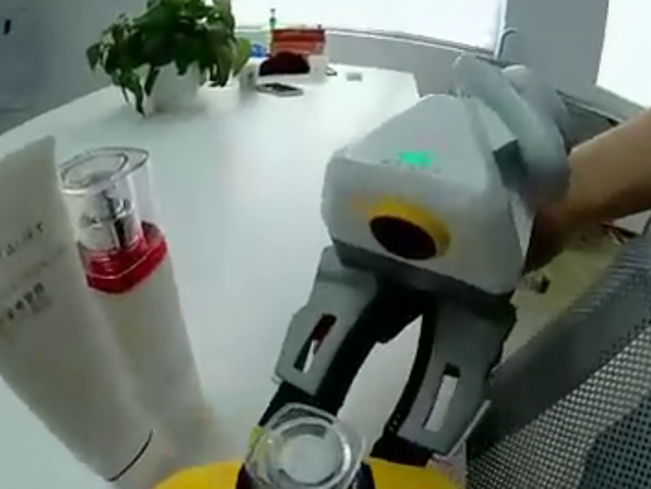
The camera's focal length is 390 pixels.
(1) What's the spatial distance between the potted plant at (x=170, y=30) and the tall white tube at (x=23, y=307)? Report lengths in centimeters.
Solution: 82.5 centimeters
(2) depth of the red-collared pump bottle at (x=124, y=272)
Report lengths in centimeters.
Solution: 14.2 centimeters
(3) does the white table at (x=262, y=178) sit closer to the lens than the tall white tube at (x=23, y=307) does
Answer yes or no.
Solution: no
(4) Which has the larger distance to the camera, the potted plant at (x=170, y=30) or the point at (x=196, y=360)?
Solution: the potted plant at (x=170, y=30)
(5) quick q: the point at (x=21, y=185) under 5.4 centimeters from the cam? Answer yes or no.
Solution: no
